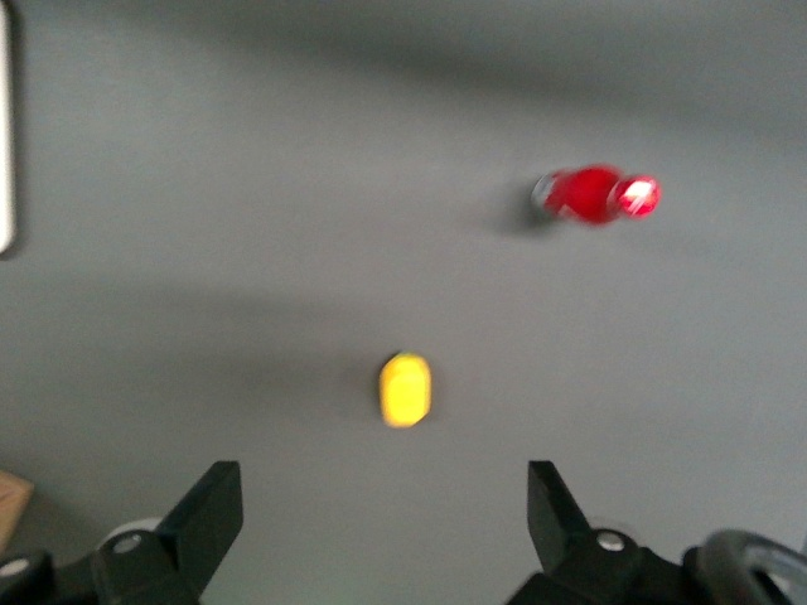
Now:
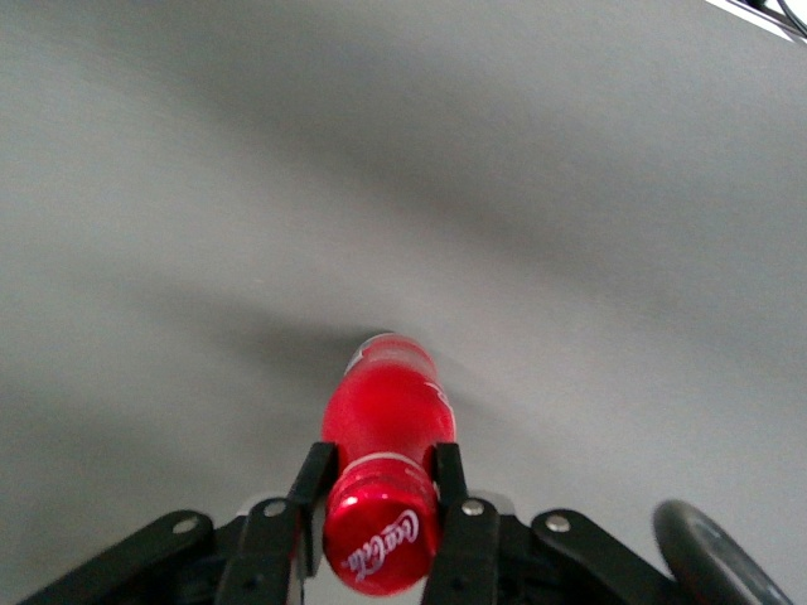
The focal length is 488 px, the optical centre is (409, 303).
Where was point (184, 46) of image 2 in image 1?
[349, 36]
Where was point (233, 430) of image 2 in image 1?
[439, 267]
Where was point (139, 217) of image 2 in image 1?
[349, 153]
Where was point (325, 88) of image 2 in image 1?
[443, 41]
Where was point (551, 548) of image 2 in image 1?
on the gripper
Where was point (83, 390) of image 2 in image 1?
[344, 268]
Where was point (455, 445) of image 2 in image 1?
on the gripper
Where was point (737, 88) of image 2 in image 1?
out of view
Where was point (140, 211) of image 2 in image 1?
[349, 149]
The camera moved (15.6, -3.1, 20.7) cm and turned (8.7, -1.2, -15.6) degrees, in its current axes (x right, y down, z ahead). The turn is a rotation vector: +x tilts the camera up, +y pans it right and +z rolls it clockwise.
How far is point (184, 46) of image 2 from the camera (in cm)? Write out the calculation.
Same point in image 1: (349, 36)
Lens distortion: small
Corrected for the turn = (349, 36) rotated by (-8.7, 1.2, 15.6) degrees = (422, 121)
Parallax in x = 422 − 184 = 238 px
Pixels from centre = 422 − 409 = 13 px
Depth = (focal length × move right − pixels from centre × move ahead) ÷ parallax = (488 × 15.6 − 13 × 20.7) ÷ 238 = (7612.8 − 269.1) ÷ 238 = 7343.7 ÷ 238 = 30.9 cm
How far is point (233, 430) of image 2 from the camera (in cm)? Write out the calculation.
Same point in image 1: (439, 267)
Lens distortion: small
Corrected for the turn = (439, 267) rotated by (-8.7, 1.2, 15.6) degrees = (448, 351)
Parallax in x = 448 − 233 = 215 px
Pixels from centre = 448 − 409 = 39 px
Depth = (focal length × move right − pixels from centre × move ahead) ÷ parallax = (488 × 15.6 − 39 × 20.7) ÷ 215 = (7612.8 − 807.3) ÷ 215 = 6805.5 ÷ 215 = 31.7 cm
